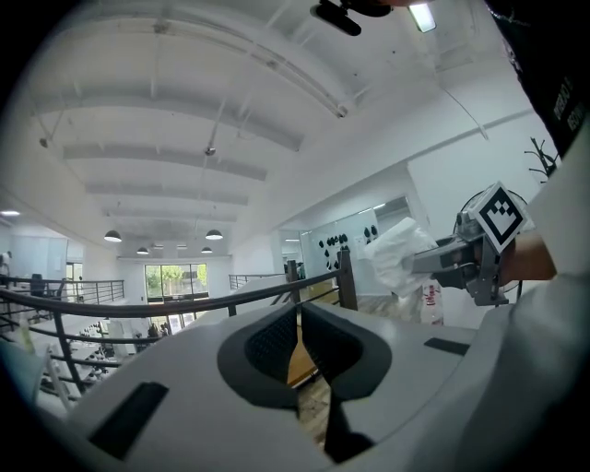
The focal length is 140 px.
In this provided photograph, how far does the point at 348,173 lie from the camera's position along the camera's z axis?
6.099 feet

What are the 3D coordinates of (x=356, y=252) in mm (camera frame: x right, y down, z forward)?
(1696, 492, 3720)

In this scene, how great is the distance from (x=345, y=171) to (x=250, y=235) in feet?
12.256

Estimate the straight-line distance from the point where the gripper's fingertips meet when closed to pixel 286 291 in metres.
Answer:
1.229

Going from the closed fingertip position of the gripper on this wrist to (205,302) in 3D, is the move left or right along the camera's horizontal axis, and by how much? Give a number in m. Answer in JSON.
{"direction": "left", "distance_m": 0.636}

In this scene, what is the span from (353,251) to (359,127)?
9.997 ft

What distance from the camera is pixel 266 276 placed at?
4157 millimetres

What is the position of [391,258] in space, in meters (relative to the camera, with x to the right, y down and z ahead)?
(0.143, 0.036, 0.184)

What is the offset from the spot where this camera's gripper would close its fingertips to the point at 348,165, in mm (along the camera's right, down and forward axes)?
(766, -1066, 1733)

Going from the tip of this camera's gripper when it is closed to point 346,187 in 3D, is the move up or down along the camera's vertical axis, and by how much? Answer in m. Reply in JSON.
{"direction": "up", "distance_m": 0.737}

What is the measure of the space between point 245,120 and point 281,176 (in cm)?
161.5

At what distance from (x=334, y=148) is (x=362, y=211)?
2121 millimetres

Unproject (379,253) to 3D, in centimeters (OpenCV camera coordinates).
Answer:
(12.5, 2.8, 19.0)

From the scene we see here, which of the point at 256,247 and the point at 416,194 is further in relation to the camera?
the point at 256,247

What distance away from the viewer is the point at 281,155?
3075 millimetres

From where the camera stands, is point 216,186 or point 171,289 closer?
point 216,186

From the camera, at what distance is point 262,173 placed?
374.5cm

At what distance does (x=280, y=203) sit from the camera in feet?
10.510

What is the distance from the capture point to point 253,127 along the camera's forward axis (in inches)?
82.46

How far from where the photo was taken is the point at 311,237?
5029 mm

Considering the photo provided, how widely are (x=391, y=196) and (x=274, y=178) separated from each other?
3.020 meters

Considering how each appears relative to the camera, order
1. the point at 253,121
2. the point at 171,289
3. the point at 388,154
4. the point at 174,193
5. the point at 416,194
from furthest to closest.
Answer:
1. the point at 171,289
2. the point at 174,193
3. the point at 416,194
4. the point at 253,121
5. the point at 388,154

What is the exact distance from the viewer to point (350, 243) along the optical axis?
152.01 inches

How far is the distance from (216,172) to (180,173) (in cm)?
99.0

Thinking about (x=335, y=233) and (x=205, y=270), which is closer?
(x=335, y=233)

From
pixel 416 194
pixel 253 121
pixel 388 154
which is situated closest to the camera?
pixel 388 154

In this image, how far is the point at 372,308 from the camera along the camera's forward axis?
2.517 metres
